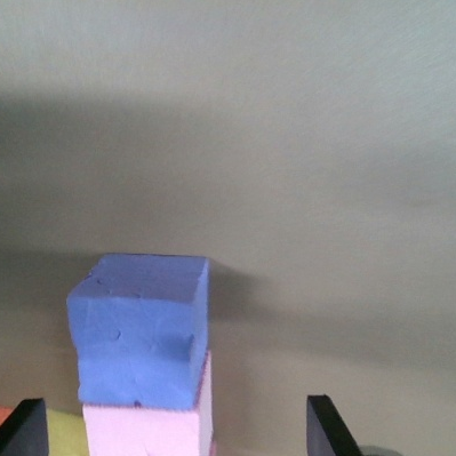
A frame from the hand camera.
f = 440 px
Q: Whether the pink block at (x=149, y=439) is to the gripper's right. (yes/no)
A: No
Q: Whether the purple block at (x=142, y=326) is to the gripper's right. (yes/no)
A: No
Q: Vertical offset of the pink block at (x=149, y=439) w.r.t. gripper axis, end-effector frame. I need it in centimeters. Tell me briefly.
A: Shift 4.9cm down to line up.
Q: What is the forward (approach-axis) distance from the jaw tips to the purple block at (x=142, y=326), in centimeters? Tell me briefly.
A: Close to 4.4cm.
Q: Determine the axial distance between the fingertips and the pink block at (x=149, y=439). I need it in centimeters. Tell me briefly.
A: 5.7cm ahead.
